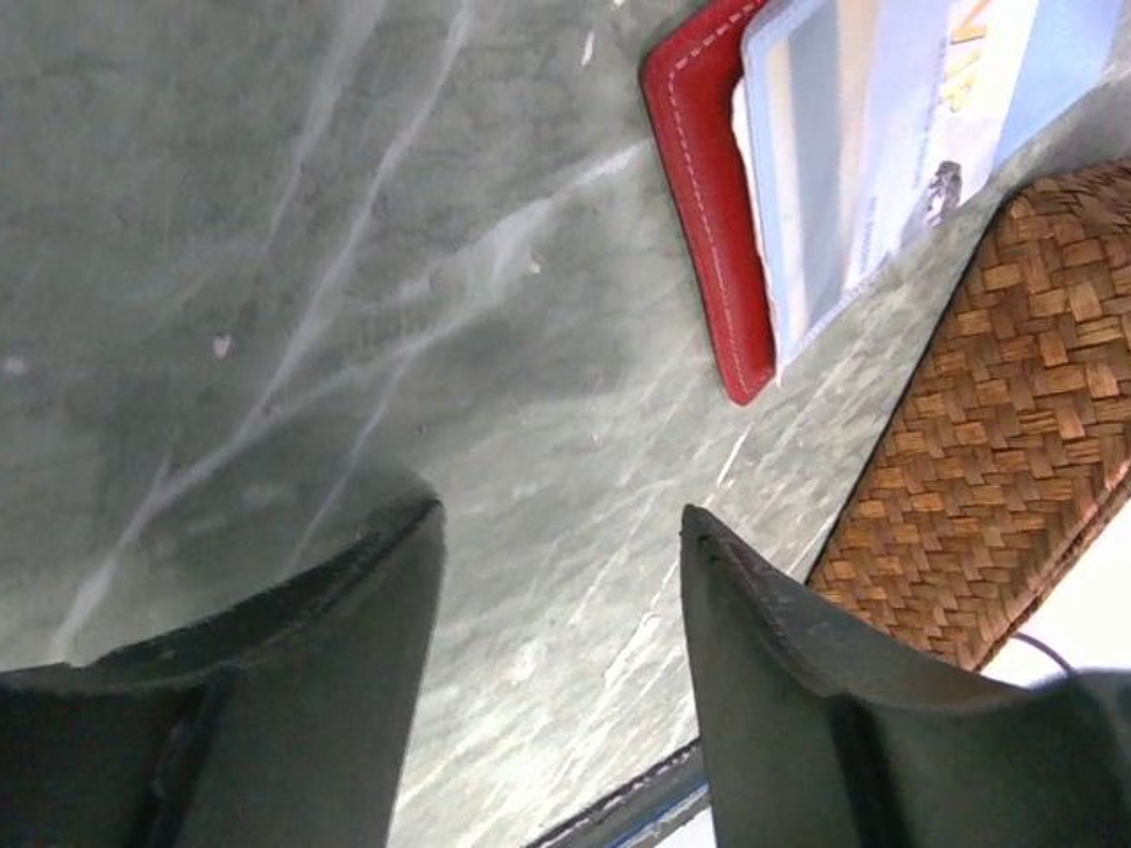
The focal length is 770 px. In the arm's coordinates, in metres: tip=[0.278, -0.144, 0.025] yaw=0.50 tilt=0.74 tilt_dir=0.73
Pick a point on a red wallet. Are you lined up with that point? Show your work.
Red wallet: pixel (691, 69)
Going straight down, the gripper lands at: (503, 470)
Gap right in the picture ≈ 0.035 m
Gap up in the picture ≈ 0.074 m
Picture right, in the arm's axes = (cos(yaw), sin(yaw)) = (cos(0.50), sin(0.50)) = (0.878, 0.479)
Picture up, in the arm's axes = (-sin(yaw), cos(yaw)) = (-0.479, 0.878)
Move = gap right × picture right + gap up × picture up = 0.035 × (0.878, 0.479) + 0.074 × (-0.479, 0.878) = (-0.005, 0.082) m
Goal = tip + move = (0.278, -0.144) + (-0.005, 0.082) = (0.273, -0.062) m
Distance to move = √((-0.005)² + 0.082²) = 0.082 m
Lined up (within 0.02 m)? 0.082 ≥ 0.02, so no
